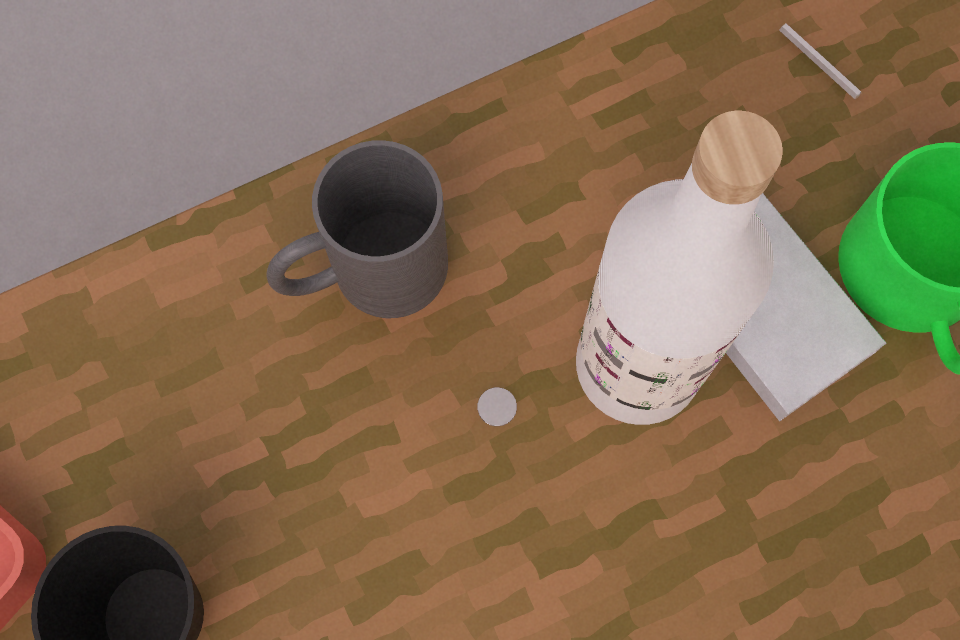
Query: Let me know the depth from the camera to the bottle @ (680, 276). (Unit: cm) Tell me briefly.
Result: Approximately 51.0cm.
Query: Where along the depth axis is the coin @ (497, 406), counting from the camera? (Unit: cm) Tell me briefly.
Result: Roughly 71.7cm.
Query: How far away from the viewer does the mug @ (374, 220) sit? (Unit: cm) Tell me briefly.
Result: Roughly 74.9cm from the viewpoint.
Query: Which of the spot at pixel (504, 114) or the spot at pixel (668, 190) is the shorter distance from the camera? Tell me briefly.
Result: Should be the spot at pixel (668, 190).
